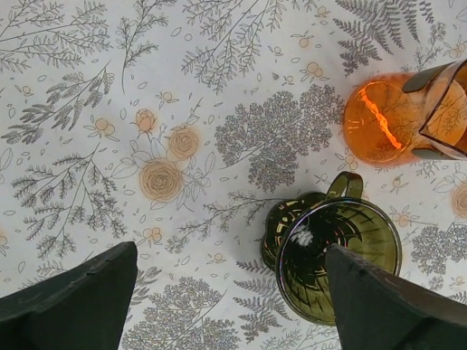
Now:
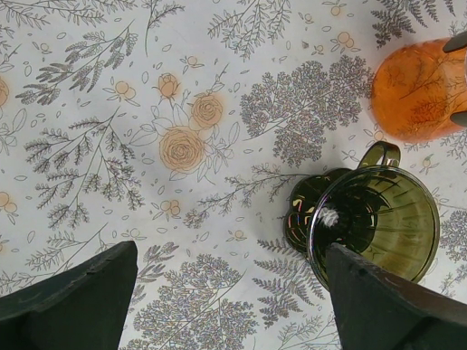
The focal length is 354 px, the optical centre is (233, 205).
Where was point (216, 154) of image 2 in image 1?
[194, 183]
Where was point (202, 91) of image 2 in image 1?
[178, 125]
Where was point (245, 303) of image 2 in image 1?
[227, 321]
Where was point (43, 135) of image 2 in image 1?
[29, 172]
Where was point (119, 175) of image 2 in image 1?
[103, 206]
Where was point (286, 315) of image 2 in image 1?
[266, 330]
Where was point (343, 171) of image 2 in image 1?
[315, 196]
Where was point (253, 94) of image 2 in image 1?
[227, 125]
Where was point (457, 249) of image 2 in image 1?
[429, 262]
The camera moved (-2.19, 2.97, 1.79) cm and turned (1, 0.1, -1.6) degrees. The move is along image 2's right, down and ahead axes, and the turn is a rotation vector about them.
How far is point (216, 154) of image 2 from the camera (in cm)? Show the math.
Same point in image 1: (194, 183)
Lens distortion: small
Without the rotation = (194, 183) rotated by (-1, -0.1, 1.6) degrees = (194, 188)
Disparity in y = 188 - 154 = 34 px
Pixels from centre = 188 - 205 = -17 px
Depth = (focal length · move down - pixels from centre · move ahead) / disparity = (354 · 2.97 - (-17) · 1.79) / 34 = (1051.38 - (-30.43)) / 34 = 1081.81 / 34 = 31.8 cm
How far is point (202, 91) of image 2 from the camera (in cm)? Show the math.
Same point in image 1: (178, 125)
Lens distortion: small
Without the rotation = (178, 125) rotated by (-1, -0.1, 1.6) degrees = (180, 130)
Disparity in y = 130 - 91 = 39 px
Pixels from centre = 130 - 205 = -75 px
Depth = (focal length · move down - pixels from centre · move ahead) / disparity = (354 · 2.97 - (-75) · 1.79) / 39 = (1051.38 - (-134.25)) / 39 = 1185.63 / 39 = 30.4 cm
